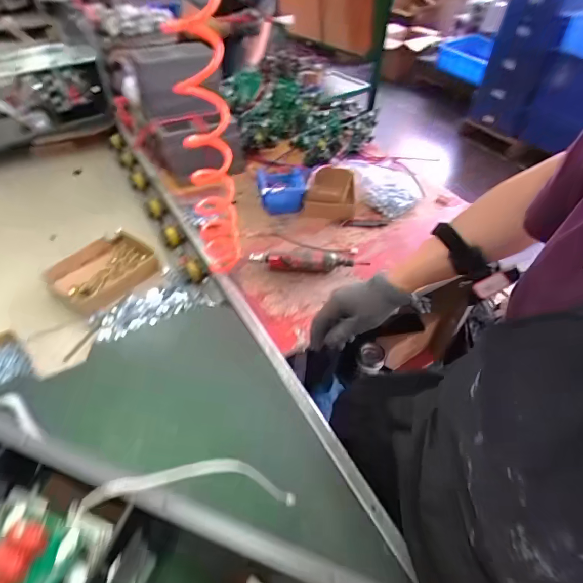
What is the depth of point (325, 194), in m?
1.005
